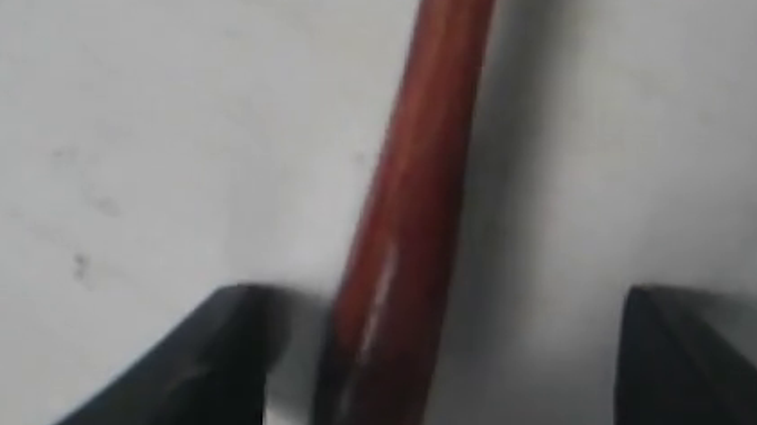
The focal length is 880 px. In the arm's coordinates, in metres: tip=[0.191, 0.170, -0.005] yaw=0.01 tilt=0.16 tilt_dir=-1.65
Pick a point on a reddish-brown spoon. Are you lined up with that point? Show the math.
Reddish-brown spoon: at (383, 337)
Where the gripper would land: (446, 352)
Gap right in the image: about -0.008 m
Gap up in the image: about 0.009 m
Image right, in the arm's axes = (cos(yaw), sin(yaw)) = (cos(0.01), sin(0.01)) = (1.000, 0.010)
Image up, in the arm's axes = (-sin(yaw), cos(yaw)) = (-0.010, 1.000)
Move = gap right * image right + gap up * image up = -0.008 * (1.000, 0.010) + 0.009 * (-0.010, 1.000) = (-0.008, 0.009) m
Target = tip + move = (0.191, 0.170) + (-0.008, 0.009) = (0.183, 0.179) m
Distance to move = sqrt((-0.008)^2 + 0.009^2) = 0.012 m
Lined up (within 0.02 m)? 0.012 < 0.02, so yes
